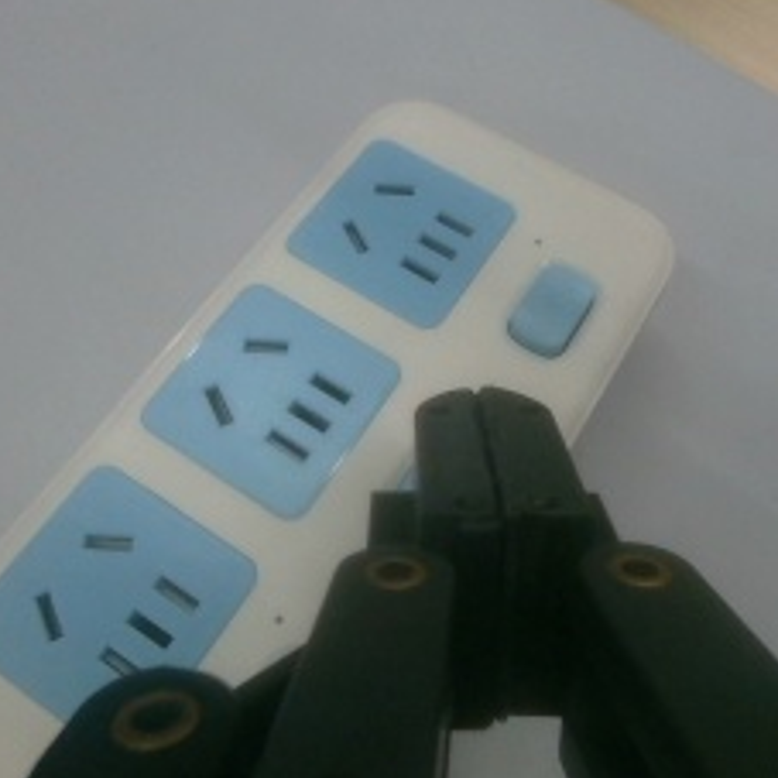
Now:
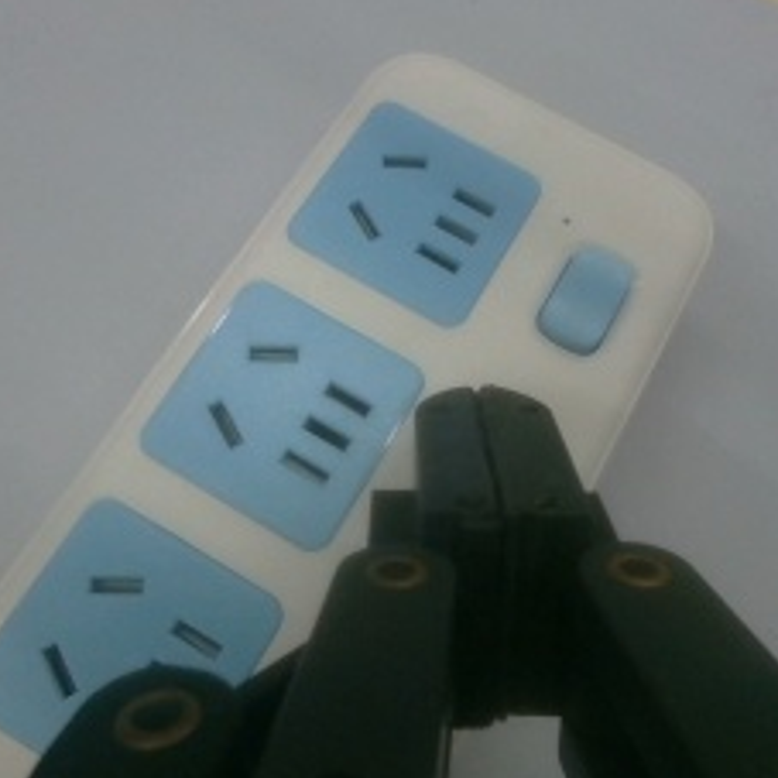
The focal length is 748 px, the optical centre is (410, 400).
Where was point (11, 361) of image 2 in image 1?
[36, 362]
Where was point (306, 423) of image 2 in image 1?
[291, 407]
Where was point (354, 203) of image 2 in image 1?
[347, 222]
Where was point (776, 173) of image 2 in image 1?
[746, 220]
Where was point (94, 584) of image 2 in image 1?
[88, 541]
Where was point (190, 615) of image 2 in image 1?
[172, 572]
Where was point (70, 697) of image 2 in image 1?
[57, 641]
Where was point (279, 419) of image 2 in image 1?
[267, 403]
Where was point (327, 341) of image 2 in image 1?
[315, 337]
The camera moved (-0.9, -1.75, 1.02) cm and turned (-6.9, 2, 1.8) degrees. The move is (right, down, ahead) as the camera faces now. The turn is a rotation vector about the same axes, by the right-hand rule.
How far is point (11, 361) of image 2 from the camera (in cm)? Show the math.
Same point in image 1: (36, 362)
Lens distortion: small
With the camera's turn undone = (36, 362) rotated by (6.9, -2, -1.8) degrees = (-5, 282)
Parallax in y = 282 - 361 = -79 px
Pixels from centre = 282 - 400 = -118 px
Depth = (focal length × move down - pixels from centre × move ahead) / parallax = (748 × (-1.75) - (-118) × 1.02) / (-79) = (-1309 - (-120.36)) / (-79) = -1188.64 / (-79) = 15.0 cm
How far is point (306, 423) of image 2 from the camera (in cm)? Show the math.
Same point in image 1: (291, 407)
Lens distortion: small
With the camera's turn undone = (291, 407) rotated by (6.9, -2, -1.8) degrees = (262, 321)
Parallax in y = 321 - 423 = -102 px
Pixels from centre = 321 - 400 = -79 px
Depth = (focal length × move down - pixels from centre × move ahead) / parallax = (748 × (-1.75) - (-79) × 1.02) / (-102) = (-1309 - (-80.58)) / (-102) = -1228.42 / (-102) = 12.0 cm
